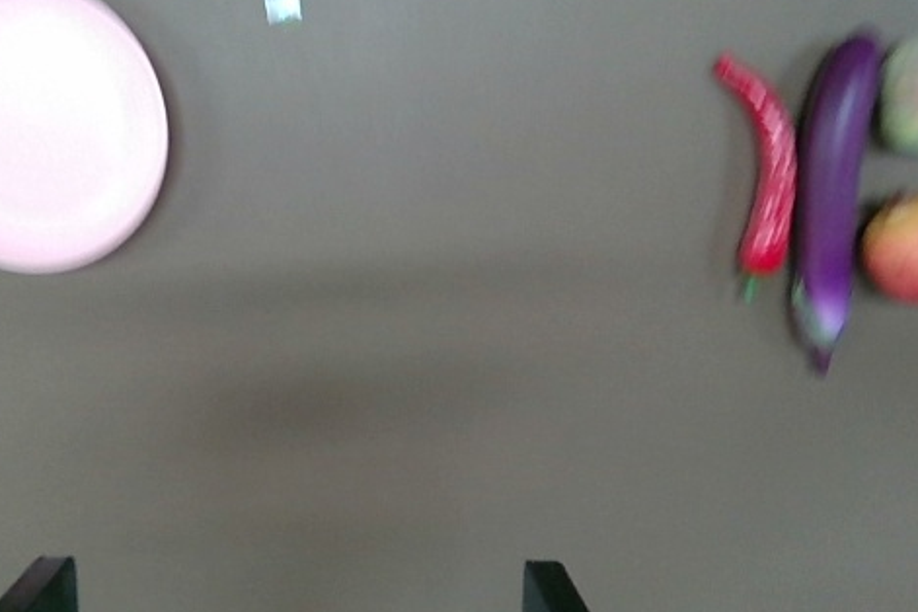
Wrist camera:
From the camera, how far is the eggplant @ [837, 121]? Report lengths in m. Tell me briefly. The eggplant @ [837, 121] is at a depth of 0.516 metres.
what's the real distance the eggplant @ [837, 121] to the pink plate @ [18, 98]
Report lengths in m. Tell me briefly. The direct distance between the eggplant @ [837, 121] and the pink plate @ [18, 98] works out to 0.568 metres.
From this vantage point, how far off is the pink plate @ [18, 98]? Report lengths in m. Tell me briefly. Relative to the camera, the pink plate @ [18, 98] sits at a depth of 0.526 metres.
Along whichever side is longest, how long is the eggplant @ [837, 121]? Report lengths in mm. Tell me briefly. The real-world length of the eggplant @ [837, 121] comes to approximately 224 millimetres.
